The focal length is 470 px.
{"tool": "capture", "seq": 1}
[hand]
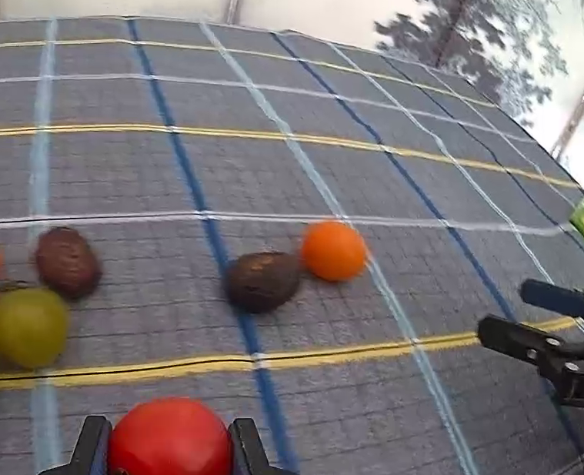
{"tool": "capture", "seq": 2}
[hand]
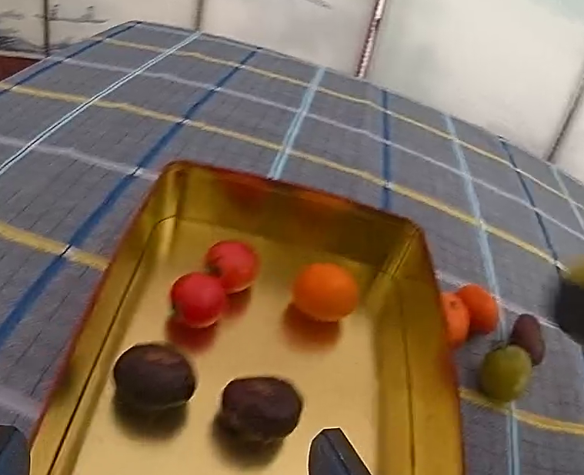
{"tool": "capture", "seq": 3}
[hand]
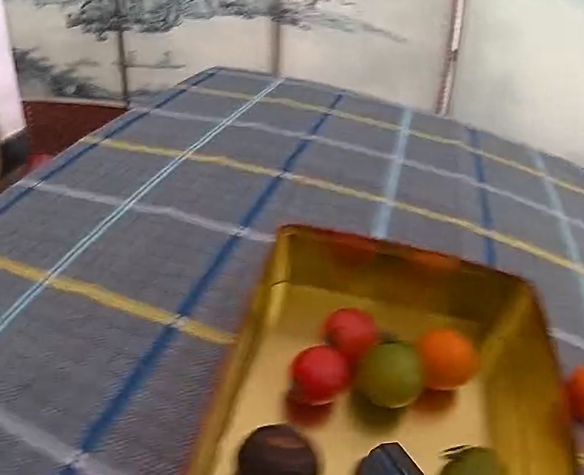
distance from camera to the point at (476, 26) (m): 0.88
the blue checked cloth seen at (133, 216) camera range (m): 0.37
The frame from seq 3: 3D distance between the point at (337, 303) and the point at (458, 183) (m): 0.27
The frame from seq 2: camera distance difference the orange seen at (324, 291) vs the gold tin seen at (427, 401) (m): 0.04
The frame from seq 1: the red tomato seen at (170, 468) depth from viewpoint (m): 0.09
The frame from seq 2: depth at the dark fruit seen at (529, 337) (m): 0.31
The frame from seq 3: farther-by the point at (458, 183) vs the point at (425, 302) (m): 0.19
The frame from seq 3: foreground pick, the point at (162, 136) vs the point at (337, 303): point at (337, 303)
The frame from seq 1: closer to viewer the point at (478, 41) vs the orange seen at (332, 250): orange seen at (332, 250)
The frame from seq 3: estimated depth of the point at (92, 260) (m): 0.32
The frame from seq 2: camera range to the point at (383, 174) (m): 0.47
